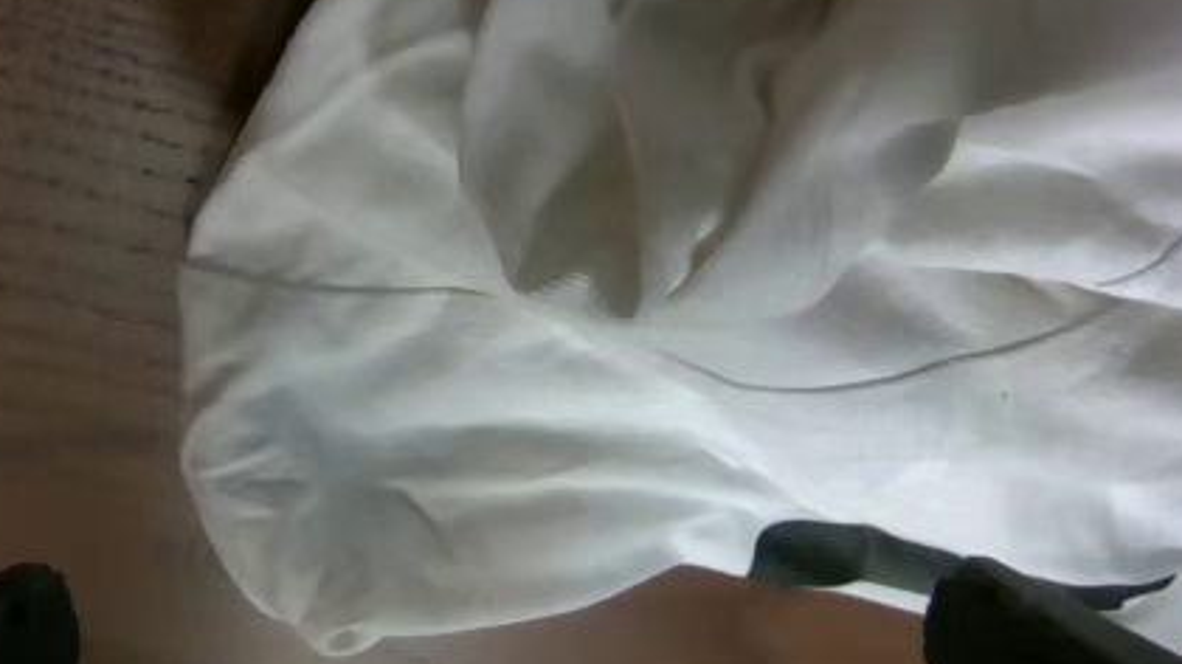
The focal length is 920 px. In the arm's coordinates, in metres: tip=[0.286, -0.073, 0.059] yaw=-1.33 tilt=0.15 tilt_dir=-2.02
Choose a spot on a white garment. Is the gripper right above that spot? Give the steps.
White garment: pixel (809, 187)
Going straight down, the gripper lands at: (463, 368)
Offset right in the image ≈ 0.027 m
Offset up in the image ≈ 0.046 m
Image right, in the arm's axes = (cos(yaw), sin(yaw)) = (cos(-1.33), sin(-1.33)) = (0.238, -0.971)
Image up, in the arm's axes = (-sin(yaw), cos(yaw)) = (0.971, 0.238)
Move = offset right × image right + offset up × image up = 0.027 × (0.238, -0.971) + 0.046 × (0.971, 0.238) = (0.051, -0.015) m
Goal = tip + move = (0.286, -0.073) + (0.051, -0.015) = (0.337, -0.088) m
Distance to move = √(0.051² + (-0.015)²) = 0.053 m
Lined up (within 0.02 m)? 0.053 ≥ 0.02, so no
